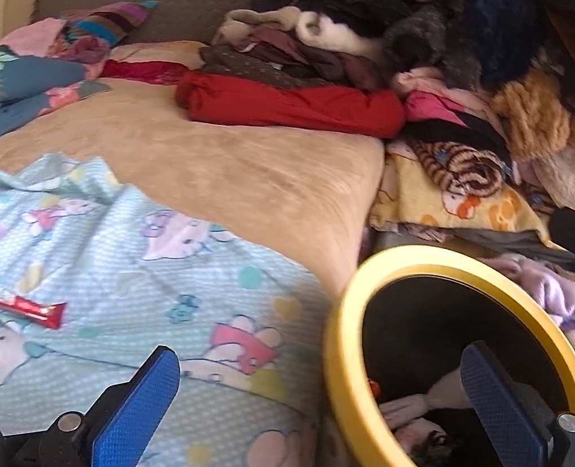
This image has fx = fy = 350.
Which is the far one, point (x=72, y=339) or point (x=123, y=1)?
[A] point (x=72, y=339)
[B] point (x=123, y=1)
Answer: B
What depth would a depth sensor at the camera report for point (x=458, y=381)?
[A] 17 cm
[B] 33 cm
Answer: B
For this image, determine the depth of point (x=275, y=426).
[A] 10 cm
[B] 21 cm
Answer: B
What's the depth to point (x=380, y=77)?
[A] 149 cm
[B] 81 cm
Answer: B
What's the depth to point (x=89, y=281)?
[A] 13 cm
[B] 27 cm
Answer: B
